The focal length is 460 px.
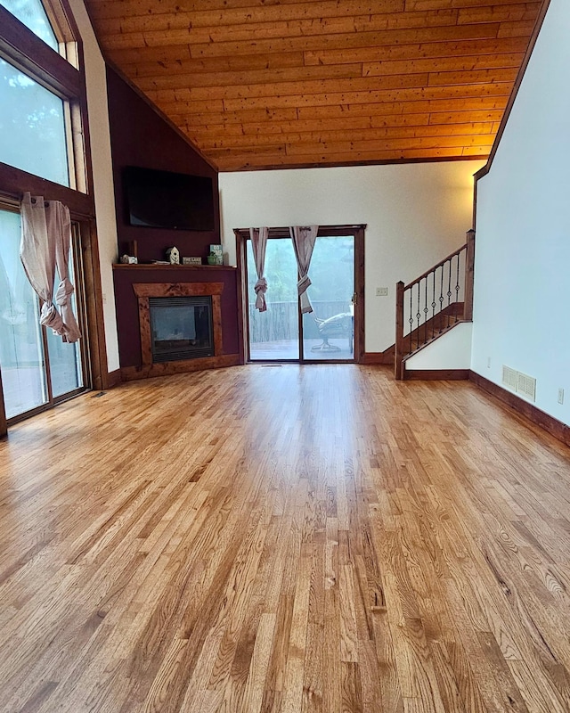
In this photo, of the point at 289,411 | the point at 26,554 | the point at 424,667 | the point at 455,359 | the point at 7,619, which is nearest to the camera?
the point at 424,667

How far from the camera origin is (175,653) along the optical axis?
5.19ft

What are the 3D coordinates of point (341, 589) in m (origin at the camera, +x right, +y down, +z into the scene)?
(0.23, 0.95, 1.90)

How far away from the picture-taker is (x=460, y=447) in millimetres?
3535

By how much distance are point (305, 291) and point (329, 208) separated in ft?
4.55

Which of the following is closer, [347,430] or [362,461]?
[362,461]

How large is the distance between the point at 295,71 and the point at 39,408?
498 centimetres

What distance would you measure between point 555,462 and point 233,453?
230 centimetres

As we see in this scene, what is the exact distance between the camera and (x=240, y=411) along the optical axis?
190 inches

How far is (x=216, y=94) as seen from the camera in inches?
242

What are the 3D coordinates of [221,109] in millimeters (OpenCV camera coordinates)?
(-880, -3414, 6395)

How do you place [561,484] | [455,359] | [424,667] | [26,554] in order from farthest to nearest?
[455,359] → [561,484] → [26,554] → [424,667]

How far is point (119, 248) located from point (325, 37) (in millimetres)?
3630

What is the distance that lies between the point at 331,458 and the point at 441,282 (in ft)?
15.5

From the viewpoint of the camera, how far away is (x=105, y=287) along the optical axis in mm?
5926

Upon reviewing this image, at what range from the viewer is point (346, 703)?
138 centimetres

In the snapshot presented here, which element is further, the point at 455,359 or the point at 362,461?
the point at 455,359

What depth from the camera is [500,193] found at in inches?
193

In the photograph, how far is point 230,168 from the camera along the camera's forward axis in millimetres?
7598

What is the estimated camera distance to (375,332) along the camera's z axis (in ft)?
25.1

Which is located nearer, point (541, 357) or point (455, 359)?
point (541, 357)

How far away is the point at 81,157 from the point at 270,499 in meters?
4.75

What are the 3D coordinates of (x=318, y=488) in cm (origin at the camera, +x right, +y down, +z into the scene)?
(21, 82, 287)
